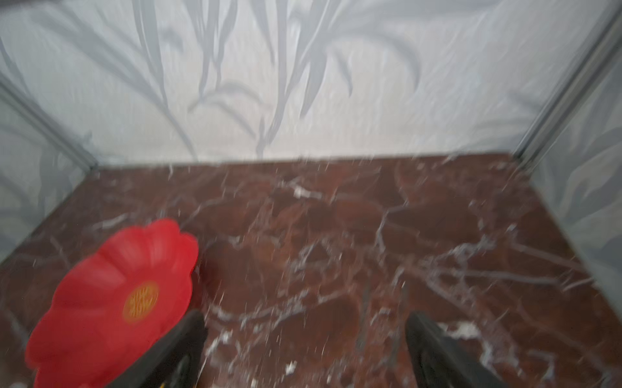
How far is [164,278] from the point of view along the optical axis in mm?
402

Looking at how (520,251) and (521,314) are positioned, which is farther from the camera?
(520,251)

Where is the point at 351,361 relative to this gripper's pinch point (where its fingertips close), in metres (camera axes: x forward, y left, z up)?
(0.192, -0.064, -0.153)

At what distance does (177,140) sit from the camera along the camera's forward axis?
611 millimetres

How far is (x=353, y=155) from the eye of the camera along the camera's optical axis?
0.523 m

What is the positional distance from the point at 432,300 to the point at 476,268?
87 mm

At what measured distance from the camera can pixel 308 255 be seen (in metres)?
0.387

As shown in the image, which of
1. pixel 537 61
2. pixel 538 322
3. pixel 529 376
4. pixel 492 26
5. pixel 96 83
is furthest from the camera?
pixel 96 83

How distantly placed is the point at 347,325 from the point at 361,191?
0.238 meters

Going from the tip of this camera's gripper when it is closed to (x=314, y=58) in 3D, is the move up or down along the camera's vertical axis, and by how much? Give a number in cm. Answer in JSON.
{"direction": "up", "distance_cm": 29.3}

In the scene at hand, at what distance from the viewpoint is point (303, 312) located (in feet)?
1.087

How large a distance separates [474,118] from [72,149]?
1.078 metres

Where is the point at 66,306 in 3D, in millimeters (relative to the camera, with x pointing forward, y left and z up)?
(360, 389, -172)

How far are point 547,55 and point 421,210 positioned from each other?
0.305 meters

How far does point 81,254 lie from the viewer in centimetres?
47.8

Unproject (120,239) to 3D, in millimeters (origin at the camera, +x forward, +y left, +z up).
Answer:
(421, 350, -80)

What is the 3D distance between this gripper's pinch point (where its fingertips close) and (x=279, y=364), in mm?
263

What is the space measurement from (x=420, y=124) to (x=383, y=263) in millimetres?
299

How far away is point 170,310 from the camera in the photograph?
1.191 ft

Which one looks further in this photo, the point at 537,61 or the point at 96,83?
the point at 96,83

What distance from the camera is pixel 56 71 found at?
50.8cm

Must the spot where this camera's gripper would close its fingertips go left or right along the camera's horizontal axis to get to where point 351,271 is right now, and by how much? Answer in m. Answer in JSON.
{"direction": "right", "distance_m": 0.081}

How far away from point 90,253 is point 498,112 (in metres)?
0.886

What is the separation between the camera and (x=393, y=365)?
0.276 m

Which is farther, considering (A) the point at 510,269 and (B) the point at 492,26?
(B) the point at 492,26

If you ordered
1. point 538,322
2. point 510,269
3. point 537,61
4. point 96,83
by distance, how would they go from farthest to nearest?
point 96,83, point 537,61, point 510,269, point 538,322

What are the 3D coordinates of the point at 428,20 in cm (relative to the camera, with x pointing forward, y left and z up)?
(35.1, -20.1, 26.2)
